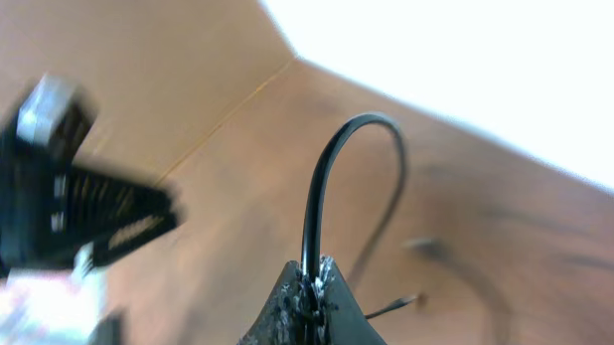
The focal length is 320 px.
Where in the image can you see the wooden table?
(206, 185)

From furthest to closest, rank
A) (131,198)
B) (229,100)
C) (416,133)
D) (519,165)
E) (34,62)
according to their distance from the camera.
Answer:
(229,100) > (34,62) > (416,133) > (519,165) > (131,198)

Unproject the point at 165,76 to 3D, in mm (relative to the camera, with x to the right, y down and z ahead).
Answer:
(-380, -258, 854)

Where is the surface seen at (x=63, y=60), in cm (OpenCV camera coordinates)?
(-57.4, -26.4, 74.1)

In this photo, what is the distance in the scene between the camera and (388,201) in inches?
20.35

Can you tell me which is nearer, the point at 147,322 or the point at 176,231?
the point at 147,322

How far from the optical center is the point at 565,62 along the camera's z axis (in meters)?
0.28

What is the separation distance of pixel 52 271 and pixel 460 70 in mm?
452

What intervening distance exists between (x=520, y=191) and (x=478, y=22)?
227 mm

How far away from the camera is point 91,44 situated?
0.75 meters

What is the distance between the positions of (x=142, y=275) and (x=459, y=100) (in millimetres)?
746

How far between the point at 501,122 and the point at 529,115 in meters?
0.05

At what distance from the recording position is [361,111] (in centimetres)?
68.4

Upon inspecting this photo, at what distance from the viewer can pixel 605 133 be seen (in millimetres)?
306

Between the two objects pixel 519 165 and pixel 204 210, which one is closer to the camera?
pixel 519 165

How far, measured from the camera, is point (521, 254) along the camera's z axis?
0.38 m

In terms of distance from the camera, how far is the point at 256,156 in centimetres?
78.8

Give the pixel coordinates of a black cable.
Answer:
(320, 185)

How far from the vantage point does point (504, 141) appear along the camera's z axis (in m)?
0.45
